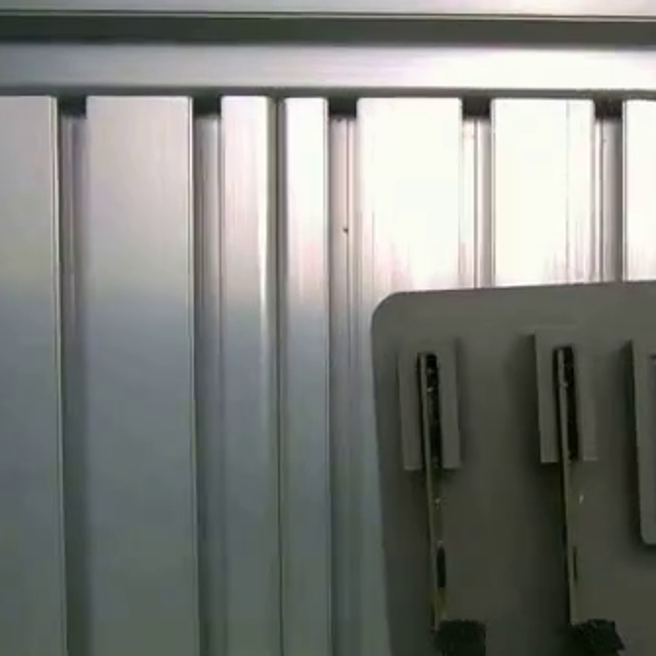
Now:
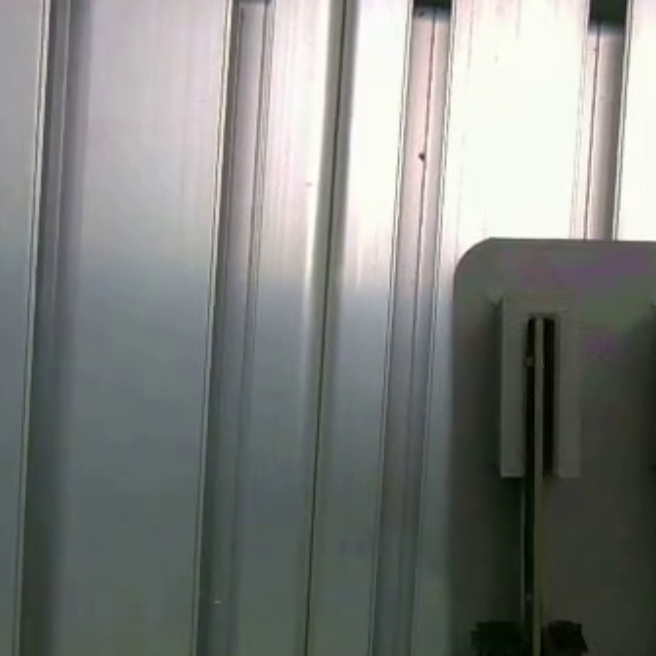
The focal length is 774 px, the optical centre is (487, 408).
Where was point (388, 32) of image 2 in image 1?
[310, 141]
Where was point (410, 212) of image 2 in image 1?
[336, 274]
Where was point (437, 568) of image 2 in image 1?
[374, 542]
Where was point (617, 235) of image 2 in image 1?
[495, 280]
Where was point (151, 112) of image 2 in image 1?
[137, 213]
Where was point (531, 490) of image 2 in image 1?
[426, 479]
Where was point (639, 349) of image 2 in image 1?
[513, 367]
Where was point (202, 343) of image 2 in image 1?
[187, 383]
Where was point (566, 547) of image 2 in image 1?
[468, 519]
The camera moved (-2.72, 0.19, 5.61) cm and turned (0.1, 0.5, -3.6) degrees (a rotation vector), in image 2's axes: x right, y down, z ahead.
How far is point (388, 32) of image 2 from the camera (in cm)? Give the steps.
Same point in image 1: (310, 141)
Lens distortion: small
With the camera's turn undone = (310, 141) rotated by (-0.1, -0.5, 3.6) degrees = (320, 131)
Shift in y = 131 - 32 = 99 px
Pixels from centre = 131 - 408 = -277 px
Depth = (focal length * move down - pixels from centre * move ahead) / shift = (774 * 0.19 - (-277) * 5.61) / 99 = (147.06 - (-1553.97)) / 99 = 1701.03 / 99 = 17.2 cm
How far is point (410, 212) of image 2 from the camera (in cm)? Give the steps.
Same point in image 1: (336, 274)
Lens distortion: small
With the camera's turn undone = (336, 274) rotated by (-0.1, -0.5, 3.6) degrees = (338, 266)
Shift in x = 338 - 410 = -72 px
Pixels from centre = 338 - 487 = -149 px
Depth = (focal length * move right - pixels from centre * move ahead) / shift = (774 * (-2.72) - (-149) * 5.61) / (-72) = (-2105.28 - (-835.89)) / (-72) = -1269.39 / (-72) = 17.6 cm
